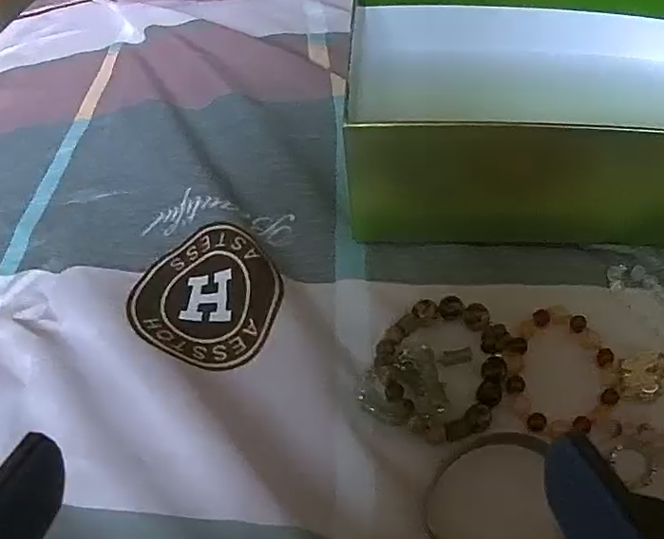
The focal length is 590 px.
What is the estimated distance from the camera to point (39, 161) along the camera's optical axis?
37.6 centimetres

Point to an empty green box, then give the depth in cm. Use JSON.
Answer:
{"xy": [587, 184], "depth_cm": 24.8}

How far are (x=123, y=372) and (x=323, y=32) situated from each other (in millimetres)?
326

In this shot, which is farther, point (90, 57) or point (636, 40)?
point (90, 57)

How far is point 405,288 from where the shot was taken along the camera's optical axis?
0.892 ft

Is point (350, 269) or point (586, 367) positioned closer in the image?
point (586, 367)

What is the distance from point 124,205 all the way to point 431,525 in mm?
246

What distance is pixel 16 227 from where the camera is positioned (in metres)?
0.33

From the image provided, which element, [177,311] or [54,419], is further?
[177,311]

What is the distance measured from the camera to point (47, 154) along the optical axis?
0.38 m

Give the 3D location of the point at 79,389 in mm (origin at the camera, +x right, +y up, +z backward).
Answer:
(-115, -55, -246)

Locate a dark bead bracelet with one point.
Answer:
(441,369)

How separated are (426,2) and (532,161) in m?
0.20

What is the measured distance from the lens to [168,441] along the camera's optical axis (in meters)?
0.23

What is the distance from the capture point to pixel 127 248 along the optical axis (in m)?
0.31

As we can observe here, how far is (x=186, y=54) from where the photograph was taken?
1.412 feet

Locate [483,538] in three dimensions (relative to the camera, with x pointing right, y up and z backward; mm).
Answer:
(56, -98, -193)

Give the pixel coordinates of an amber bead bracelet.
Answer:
(572, 369)

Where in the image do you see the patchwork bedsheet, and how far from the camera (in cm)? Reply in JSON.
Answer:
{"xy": [111, 351], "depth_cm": 25.9}

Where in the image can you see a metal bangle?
[497, 511]

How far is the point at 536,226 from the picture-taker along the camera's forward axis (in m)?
0.27

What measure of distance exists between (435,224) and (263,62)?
217 millimetres
